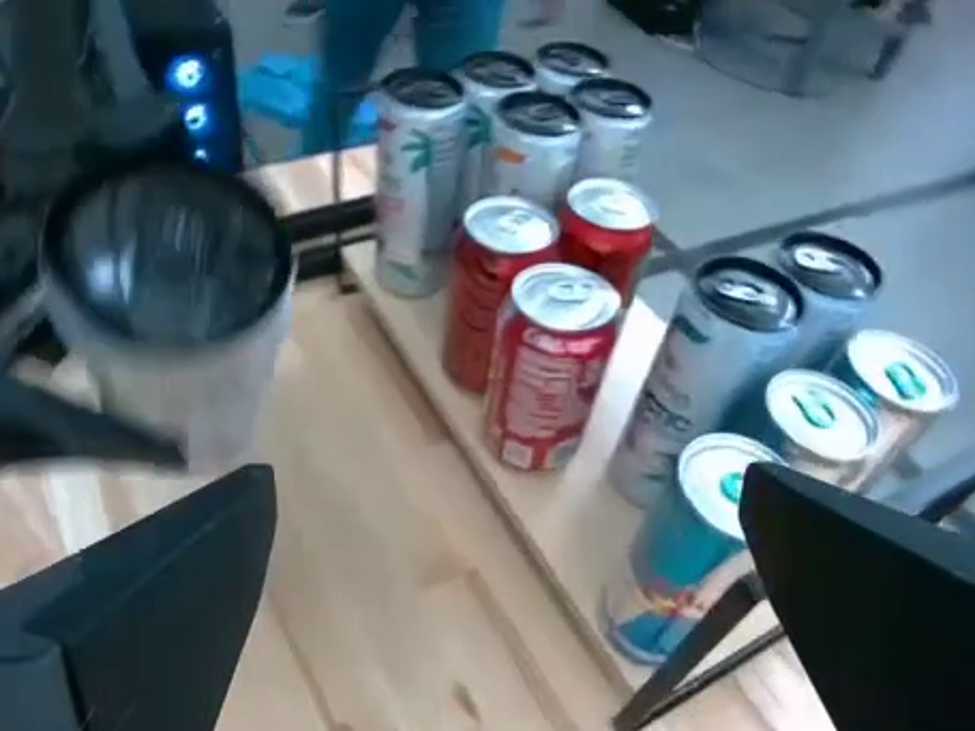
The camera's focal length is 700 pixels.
In the camera view, is neither 'the gripper is right of the tall can at (731, 329)' nor 'the tall can at (731, 329) is left of the gripper' false?
A) yes B) no
B
To make the red cola can at (508, 236) bump the tall can at (731, 329) by a sideways shove, should the shove go rightward or leftward, as the camera sees it?
A) rightward B) leftward
A
